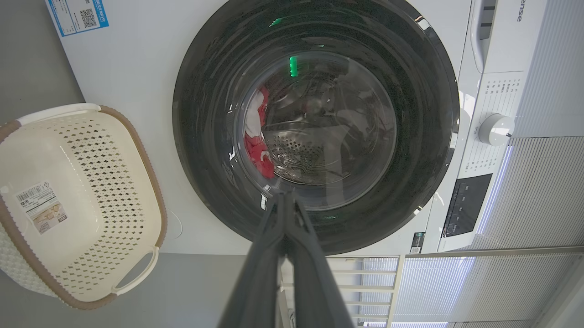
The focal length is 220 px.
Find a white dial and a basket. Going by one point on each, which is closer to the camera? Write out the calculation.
White dial: pixel (497, 126), depth ≈ 35.1 cm
Basket: pixel (84, 214), depth ≈ 40.3 cm
Compare the depths: 35.1 < 40.3
Closer: white dial
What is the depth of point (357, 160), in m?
0.427
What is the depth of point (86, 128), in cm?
36.0
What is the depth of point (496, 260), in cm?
144.1
